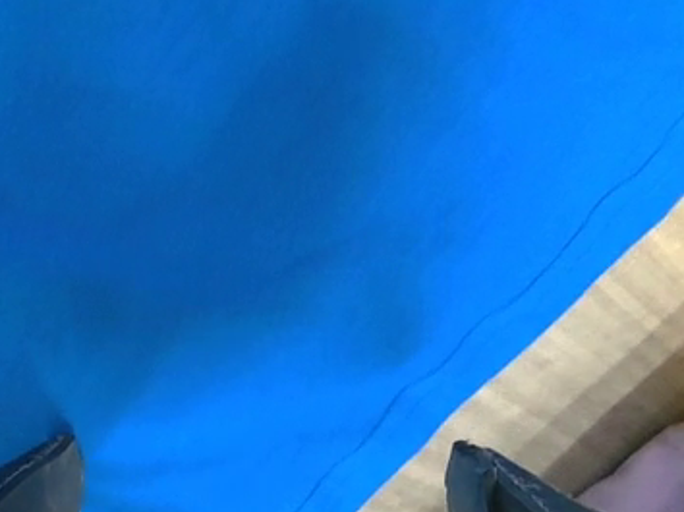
aim check on the blue cloth seen at (207, 184), tolerance 27 mm
Return a boolean. -> False
How much approach distance remains between the fingertips and the blue cloth seen at (207, 184)? -> Around 22 mm
